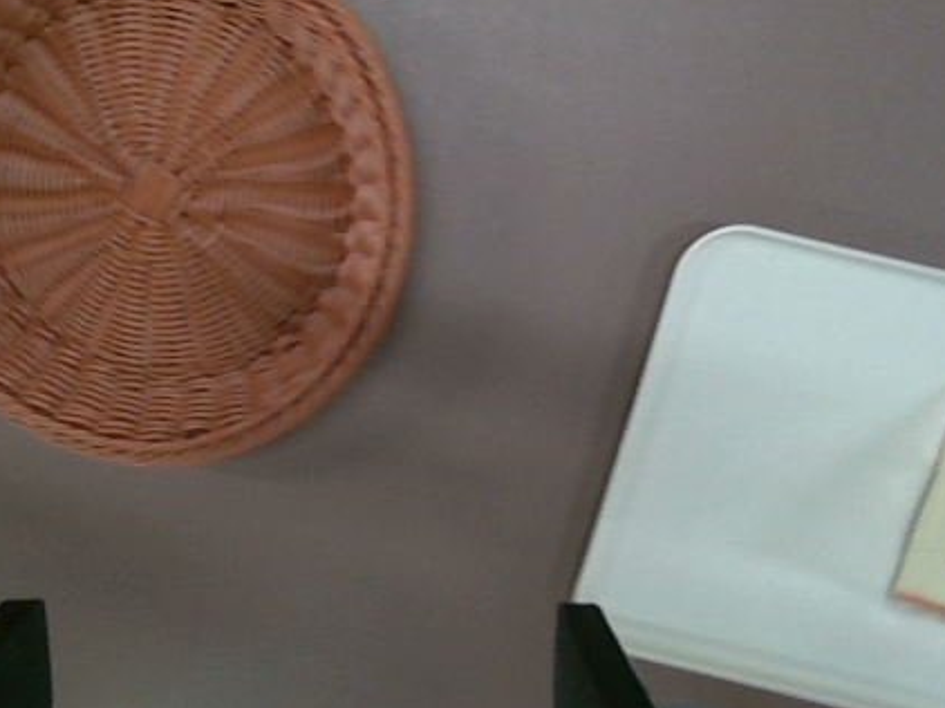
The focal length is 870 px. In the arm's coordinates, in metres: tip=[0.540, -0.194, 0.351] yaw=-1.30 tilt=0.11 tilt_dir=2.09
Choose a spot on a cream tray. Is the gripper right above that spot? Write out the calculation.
Cream tray: pixel (771, 460)
Where the gripper would land: (415, 308)
Error right in the picture ≈ 0.206 m
Error up in the picture ≈ -0.088 m
Picture right, in the arm's axes = (cos(yaw), sin(yaw)) = (cos(-1.30), sin(-1.30)) = (0.267, -0.964)
Picture up, in the arm's axes = (-sin(yaw), cos(yaw)) = (0.964, 0.267)
Move = error right · picture right + error up · picture up = 0.206 · (0.267, -0.964) + (-0.088) · (0.964, 0.267) = (-0.030, -0.222) m
New position = tip + move = (0.540, -0.194) + (-0.030, -0.222) = (0.510, -0.416) m
Length of the move = √((-0.030)² + (-0.222)²) = 0.224 m
Lined up (within 0.02 m)? 0.224 ≥ 0.02, so no
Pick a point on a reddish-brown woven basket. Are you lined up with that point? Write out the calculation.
Reddish-brown woven basket: pixel (144, 213)
Where the gripper would land: (415, 308)
Error right in the picture ≈ -0.153 m
Error up in the picture ≈ 0.056 m
Picture right, in the arm's axes = (cos(yaw), sin(yaw)) = (cos(-1.30), sin(-1.30)) = (0.267, -0.964)
Picture up, in the arm's axes = (-sin(yaw), cos(yaw)) = (0.964, 0.267)
Move = error right · picture right + error up · picture up = -0.153 · (0.267, -0.964) + 0.056 · (0.964, 0.267) = (0.013, 0.162) m
New position = tip + move = (0.540, -0.194) + (0.013, 0.162) = (0.553, -0.032) m
Length of the move = √(0.013² + 0.162²) = 0.163 m
Lined up (within 0.02 m)? 0.163 ≥ 0.02, so no
